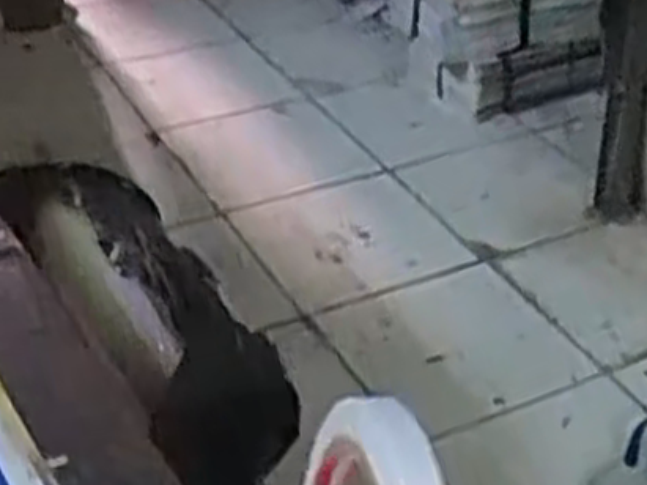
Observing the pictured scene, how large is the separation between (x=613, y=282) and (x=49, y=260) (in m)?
1.16

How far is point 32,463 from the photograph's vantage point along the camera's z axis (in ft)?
1.23

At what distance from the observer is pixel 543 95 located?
2.21 m

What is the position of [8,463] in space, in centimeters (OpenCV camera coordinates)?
(-9.6, 6.8, 37.5)

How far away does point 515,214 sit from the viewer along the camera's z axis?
190.1 centimetres

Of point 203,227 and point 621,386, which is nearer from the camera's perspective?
point 621,386

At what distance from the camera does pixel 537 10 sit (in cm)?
214.8

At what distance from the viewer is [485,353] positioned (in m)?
1.61

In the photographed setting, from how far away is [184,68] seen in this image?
7.617 feet

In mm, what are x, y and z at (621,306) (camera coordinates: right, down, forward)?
(442, 95, 1718)

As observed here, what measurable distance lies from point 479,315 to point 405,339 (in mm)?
123

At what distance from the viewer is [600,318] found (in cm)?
167.5

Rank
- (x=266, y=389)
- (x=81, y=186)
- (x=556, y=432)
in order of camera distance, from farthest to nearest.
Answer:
(x=556, y=432), (x=81, y=186), (x=266, y=389)

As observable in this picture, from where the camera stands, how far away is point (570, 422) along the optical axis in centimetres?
150.4

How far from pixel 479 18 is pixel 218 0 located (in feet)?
2.20

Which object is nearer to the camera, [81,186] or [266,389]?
[266,389]

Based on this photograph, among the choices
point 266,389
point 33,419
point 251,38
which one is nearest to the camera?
point 33,419

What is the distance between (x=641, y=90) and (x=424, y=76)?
499 millimetres

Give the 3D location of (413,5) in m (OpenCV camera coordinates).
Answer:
(0.168, -0.440, 2.183)

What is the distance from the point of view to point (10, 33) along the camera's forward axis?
2274 millimetres

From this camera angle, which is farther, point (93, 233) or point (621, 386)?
point (621, 386)

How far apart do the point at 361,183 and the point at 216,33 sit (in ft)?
2.25

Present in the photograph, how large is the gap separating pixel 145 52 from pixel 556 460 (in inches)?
50.44
